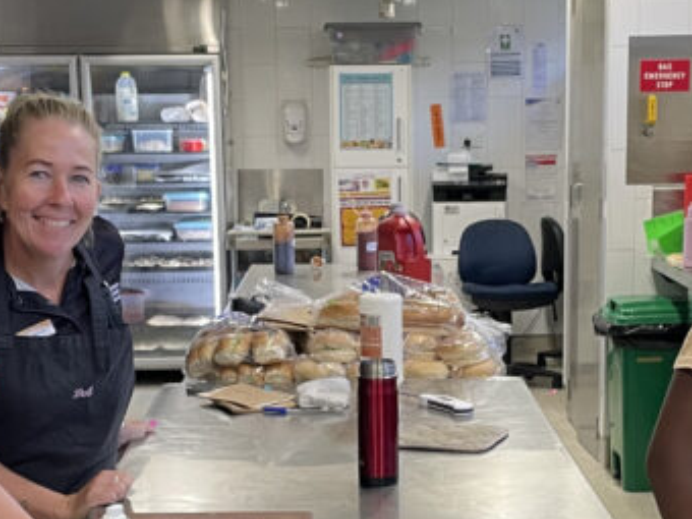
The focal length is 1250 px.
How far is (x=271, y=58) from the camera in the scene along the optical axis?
8.64m

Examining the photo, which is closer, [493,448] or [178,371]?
[493,448]

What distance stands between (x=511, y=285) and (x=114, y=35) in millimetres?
2917

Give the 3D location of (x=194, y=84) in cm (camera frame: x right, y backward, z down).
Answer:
(-97, -814, -112)

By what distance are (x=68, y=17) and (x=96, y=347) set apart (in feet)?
19.0

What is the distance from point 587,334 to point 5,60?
399 cm

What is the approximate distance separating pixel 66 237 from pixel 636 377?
3549 millimetres

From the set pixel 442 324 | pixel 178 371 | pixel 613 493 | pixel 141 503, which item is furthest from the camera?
pixel 178 371

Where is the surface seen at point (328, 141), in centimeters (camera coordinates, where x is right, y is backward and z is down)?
(-12, -868, -81)

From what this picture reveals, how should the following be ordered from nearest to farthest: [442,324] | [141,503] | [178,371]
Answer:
[141,503] → [442,324] → [178,371]

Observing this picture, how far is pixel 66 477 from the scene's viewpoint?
246 centimetres

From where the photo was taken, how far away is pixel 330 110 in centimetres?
834

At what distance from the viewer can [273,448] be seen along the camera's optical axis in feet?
8.95

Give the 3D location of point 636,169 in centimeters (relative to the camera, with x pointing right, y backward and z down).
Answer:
(136, -586, -42)

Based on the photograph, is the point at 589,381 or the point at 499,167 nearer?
the point at 589,381

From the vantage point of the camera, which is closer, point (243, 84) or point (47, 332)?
point (47, 332)

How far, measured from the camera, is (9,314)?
241 cm

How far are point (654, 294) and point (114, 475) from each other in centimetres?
413

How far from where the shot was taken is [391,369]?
7.72 feet

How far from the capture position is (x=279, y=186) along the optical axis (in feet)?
28.7

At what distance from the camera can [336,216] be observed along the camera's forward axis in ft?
27.4

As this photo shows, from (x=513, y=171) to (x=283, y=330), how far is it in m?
5.52

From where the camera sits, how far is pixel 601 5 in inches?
237
